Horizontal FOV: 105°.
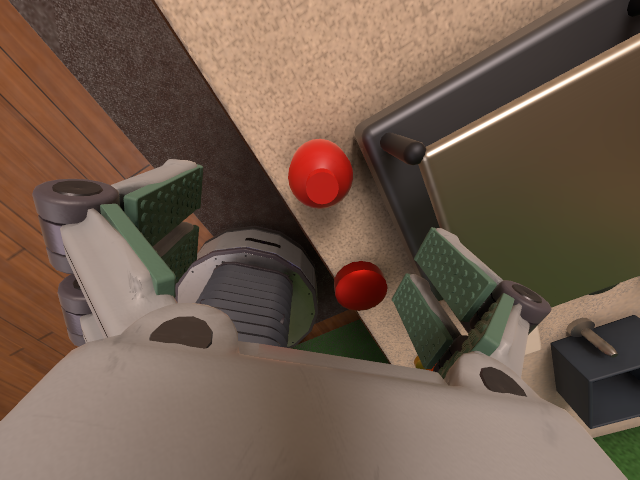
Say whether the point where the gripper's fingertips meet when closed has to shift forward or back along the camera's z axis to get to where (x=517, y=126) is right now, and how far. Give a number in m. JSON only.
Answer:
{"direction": "forward", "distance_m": 0.027}

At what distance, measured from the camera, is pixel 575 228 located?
0.633ft

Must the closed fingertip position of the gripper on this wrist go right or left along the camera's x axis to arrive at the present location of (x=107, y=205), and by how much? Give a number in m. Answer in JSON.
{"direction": "left", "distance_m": 0.049}

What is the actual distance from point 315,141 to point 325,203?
0.231 feet

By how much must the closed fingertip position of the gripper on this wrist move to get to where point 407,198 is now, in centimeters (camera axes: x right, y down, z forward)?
(9.3, -4.4, 12.1)

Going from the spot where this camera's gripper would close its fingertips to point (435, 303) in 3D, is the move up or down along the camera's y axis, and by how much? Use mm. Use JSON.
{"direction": "down", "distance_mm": 29}

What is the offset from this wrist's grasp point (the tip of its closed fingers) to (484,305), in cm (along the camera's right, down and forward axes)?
(6.6, 2.3, -3.7)

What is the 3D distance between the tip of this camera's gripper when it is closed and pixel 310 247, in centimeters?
105.6

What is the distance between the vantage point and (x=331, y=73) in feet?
0.812

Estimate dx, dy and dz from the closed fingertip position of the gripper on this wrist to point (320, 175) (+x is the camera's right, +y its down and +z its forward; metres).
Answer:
(0.004, -0.055, 0.077)

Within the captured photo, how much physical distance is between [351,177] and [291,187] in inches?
2.33

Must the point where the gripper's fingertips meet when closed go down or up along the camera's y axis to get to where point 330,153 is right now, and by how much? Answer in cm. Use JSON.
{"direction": "up", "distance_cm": 7.9}

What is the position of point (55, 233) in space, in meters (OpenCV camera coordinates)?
(-0.064, -0.002, 0.060)

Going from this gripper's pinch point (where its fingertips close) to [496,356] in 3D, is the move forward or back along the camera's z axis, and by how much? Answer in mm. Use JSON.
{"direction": "back", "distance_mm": 70}

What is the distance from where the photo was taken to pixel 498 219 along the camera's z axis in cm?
18.7

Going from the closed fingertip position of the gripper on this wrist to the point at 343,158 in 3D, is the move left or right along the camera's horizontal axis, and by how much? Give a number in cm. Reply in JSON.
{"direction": "right", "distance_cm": 2.6}

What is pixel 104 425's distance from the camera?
24mm

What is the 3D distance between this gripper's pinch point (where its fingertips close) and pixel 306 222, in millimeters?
197

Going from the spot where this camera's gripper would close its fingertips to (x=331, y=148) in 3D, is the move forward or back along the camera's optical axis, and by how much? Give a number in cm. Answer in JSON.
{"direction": "forward", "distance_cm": 9.6}

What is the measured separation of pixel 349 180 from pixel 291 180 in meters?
0.055
